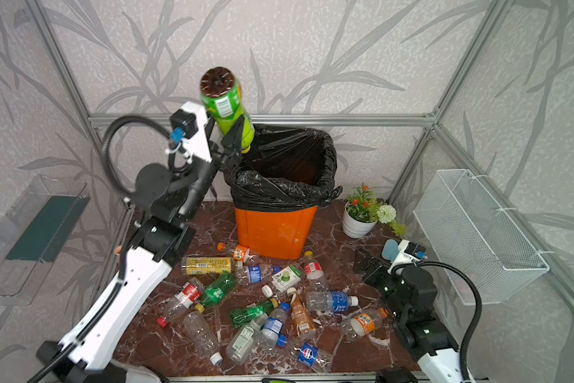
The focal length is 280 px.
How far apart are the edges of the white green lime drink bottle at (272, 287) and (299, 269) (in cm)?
11.3
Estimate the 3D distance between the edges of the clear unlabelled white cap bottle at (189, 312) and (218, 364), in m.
0.17
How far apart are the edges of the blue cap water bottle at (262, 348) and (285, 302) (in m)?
0.16
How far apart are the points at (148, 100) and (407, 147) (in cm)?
96.1
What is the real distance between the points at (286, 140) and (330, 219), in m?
0.41
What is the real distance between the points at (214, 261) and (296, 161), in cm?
45.5
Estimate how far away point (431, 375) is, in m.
0.51
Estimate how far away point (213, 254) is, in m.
1.06
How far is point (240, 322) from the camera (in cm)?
83.1
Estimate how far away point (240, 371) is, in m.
0.80
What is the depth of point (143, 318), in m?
0.90
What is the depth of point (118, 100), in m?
0.92
